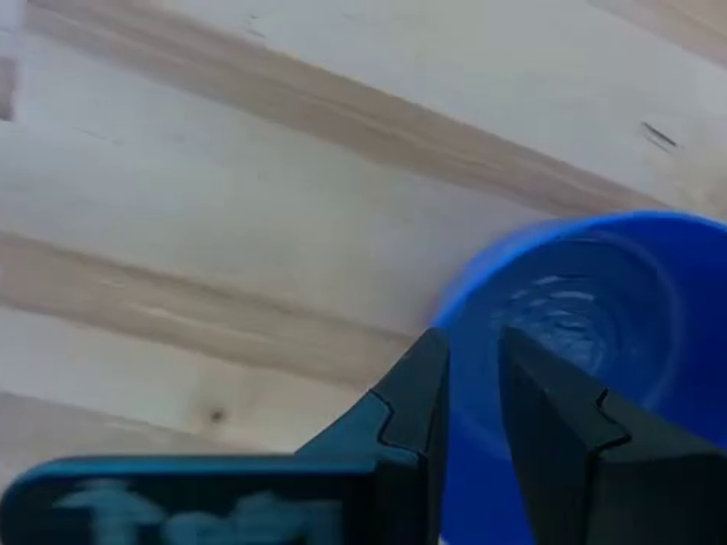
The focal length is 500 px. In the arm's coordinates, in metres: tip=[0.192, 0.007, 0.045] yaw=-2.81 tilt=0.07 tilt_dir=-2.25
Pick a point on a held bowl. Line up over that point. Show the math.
Held bowl: pixel (667, 324)
Where the gripper would land: (459, 275)
Error right in the picture ≈ 0.073 m
Error up in the picture ≈ -0.020 m
Picture right, in the arm's axes = (cos(yaw), sin(yaw)) = (cos(-2.81), sin(-2.81)) = (-0.946, -0.326)
Picture up, in the arm's axes = (-sin(yaw), cos(yaw)) = (0.326, -0.946)
Move = error right × picture right + error up × picture up = 0.073 × (-0.946, -0.326) + (-0.020) × (0.326, -0.946) = (-0.076, -0.005) m
Target = tip + move = (0.192, 0.007) + (-0.076, -0.005) = (0.116, 0.002) m
Distance to move = √((-0.076)² + (-0.005)²) = 0.076 m
Already lined up (within 0.02 m)? 0.076 ≥ 0.02, so no
